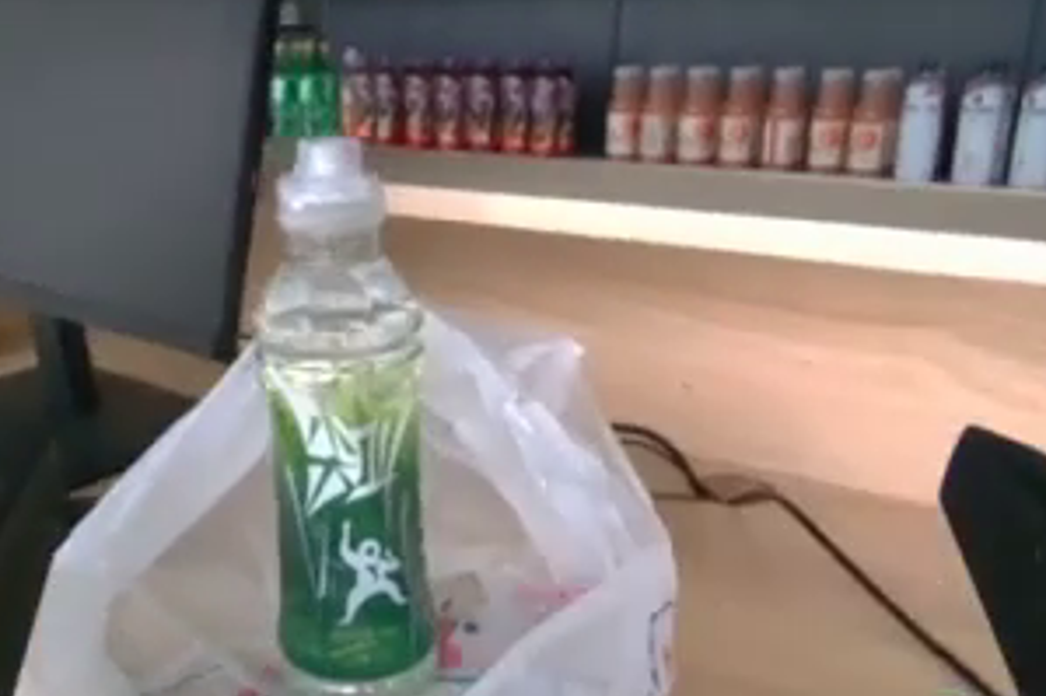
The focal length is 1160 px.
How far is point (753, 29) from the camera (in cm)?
220.6
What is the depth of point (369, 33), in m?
2.617
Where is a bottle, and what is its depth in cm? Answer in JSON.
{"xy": [337, 337], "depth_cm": 41.9}
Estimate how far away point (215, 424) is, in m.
0.552
